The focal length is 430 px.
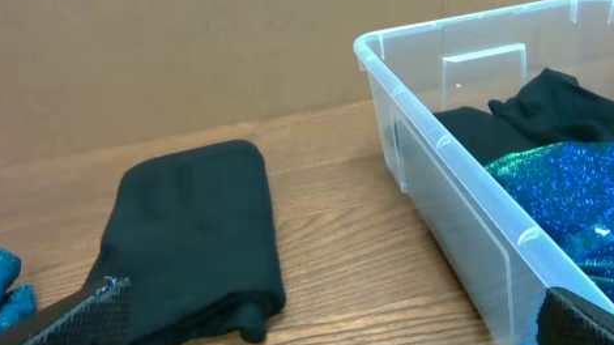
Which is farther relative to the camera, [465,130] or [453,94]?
[453,94]

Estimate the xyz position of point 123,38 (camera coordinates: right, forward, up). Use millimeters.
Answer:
(-236, 553, 173)

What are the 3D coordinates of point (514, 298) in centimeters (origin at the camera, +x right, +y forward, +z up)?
(9.4, 18.9, -5.7)

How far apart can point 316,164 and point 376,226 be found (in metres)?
0.133

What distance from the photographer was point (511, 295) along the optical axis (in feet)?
0.630

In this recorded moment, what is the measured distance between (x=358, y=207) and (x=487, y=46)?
0.211m

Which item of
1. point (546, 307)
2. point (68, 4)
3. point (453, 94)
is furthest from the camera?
point (68, 4)

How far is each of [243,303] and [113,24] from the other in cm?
42.5

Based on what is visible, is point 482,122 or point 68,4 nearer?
point 482,122

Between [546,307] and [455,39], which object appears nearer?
[546,307]

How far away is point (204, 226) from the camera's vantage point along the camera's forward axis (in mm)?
347

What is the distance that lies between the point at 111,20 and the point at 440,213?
18.68 inches

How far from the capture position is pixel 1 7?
20.60 inches

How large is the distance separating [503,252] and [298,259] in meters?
0.206

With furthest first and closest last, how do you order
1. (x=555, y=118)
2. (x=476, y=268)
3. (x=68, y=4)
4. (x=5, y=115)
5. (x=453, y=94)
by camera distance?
(x=5, y=115) > (x=68, y=4) > (x=453, y=94) > (x=555, y=118) > (x=476, y=268)

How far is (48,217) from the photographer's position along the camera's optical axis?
19.27 inches

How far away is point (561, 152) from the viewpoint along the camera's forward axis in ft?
0.905

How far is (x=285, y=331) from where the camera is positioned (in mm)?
302

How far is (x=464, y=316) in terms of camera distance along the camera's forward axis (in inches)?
11.15

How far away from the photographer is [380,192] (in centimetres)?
41.7

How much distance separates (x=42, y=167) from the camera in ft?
1.985

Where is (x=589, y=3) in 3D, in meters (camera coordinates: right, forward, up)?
(0.286, 0.400, 0.171)

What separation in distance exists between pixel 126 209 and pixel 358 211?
209mm
